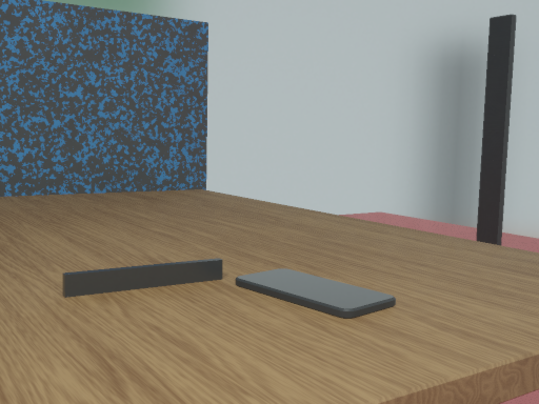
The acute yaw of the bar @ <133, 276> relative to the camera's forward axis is 58°.
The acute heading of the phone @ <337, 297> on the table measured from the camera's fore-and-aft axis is 43°.
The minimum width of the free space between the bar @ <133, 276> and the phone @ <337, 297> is 2.3 cm.
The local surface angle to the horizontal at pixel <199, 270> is 90°.
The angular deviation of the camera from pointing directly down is 84°.
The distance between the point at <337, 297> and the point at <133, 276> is 18.9 cm.
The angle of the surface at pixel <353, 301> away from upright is 90°.
